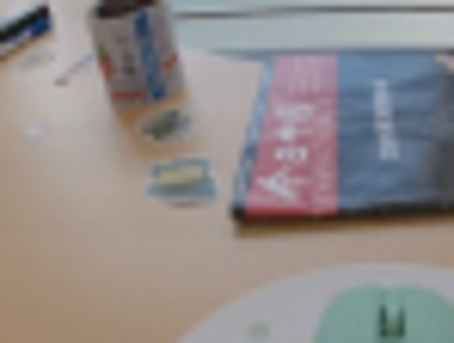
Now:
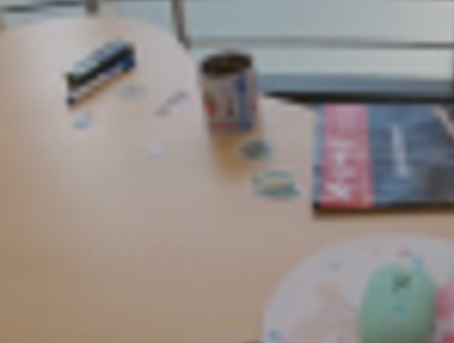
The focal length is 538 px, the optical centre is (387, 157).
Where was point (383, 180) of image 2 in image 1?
[356, 167]
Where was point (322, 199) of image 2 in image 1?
[249, 200]
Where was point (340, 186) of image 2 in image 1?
[282, 180]
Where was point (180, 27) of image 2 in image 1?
hidden
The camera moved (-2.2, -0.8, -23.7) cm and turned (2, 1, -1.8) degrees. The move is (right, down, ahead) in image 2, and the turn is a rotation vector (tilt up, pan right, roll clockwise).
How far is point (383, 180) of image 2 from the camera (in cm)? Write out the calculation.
In image 1: (356, 167)
Lens distortion: small
Corrected for the turn = (356, 167) rotated by (-2, -1, 1.8) degrees = (346, 185)
Disparity in x = 346 - 383 = -37 px
Pixels from centre = 346 - 387 = -41 px
Depth = (focal length * move right - pixels from centre * move ahead) / disparity = (538 * (-2.2) - (-41) * (-23.7)) / (-37) = (-1183.6 - 971.7) / (-37) = -2155.3 / (-37) = 58.3 cm
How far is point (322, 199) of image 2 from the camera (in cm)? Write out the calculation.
In image 1: (249, 200)
Lens distortion: small
Corrected for the turn = (249, 200) rotated by (-2, -1, 1.8) degrees = (237, 215)
Disparity in x = 237 - 322 = -85 px
Pixels from centre = 237 - 387 = -150 px
Depth = (focal length * move right - pixels from centre * move ahead) / disparity = (538 * (-2.2) - (-150) * (-23.7)) / (-85) = (-1183.6 - 3555) / (-85) = -4738.6 / (-85) = 55.7 cm
